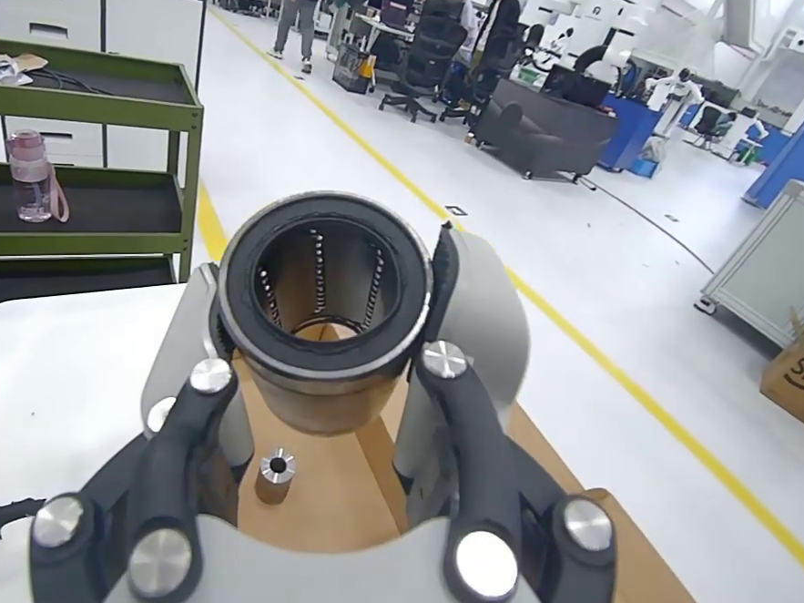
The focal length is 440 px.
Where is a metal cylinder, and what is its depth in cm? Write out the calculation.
Location: (279, 467)
Opposite edges: (266, 503), (284, 448)
Span in pixels = sqrt((284 - 266)^2 + (503 - 448)^2) = 58 px
True span: about 6.1 cm
Depth = focal length * true span / span in pixels = 440 * 6.1 / 58 = 46.3 cm
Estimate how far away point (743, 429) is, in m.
1.550
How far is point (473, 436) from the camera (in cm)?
7.5
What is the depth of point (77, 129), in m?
1.735
